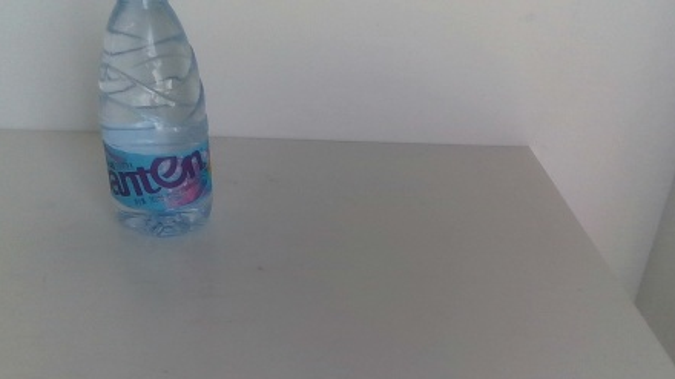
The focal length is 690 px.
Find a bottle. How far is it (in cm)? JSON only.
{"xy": [151, 91], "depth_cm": 42.4}
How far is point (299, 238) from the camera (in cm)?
48.9
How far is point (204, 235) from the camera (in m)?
0.484
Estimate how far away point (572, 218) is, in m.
0.538
